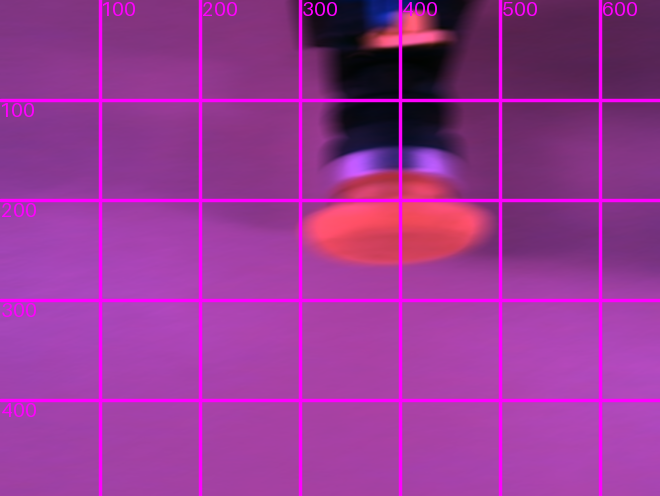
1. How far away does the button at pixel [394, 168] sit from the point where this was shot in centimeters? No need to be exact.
11 cm
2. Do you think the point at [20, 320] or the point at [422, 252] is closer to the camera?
the point at [422, 252]
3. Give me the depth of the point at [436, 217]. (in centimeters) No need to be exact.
11 cm
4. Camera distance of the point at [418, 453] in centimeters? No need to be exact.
20 cm
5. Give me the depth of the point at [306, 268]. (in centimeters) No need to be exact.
20 cm
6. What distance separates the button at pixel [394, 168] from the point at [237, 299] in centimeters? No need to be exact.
11 cm
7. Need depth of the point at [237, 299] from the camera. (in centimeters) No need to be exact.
20 cm
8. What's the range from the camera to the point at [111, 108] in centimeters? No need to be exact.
21 cm
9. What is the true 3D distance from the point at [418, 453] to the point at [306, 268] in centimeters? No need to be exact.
8 cm
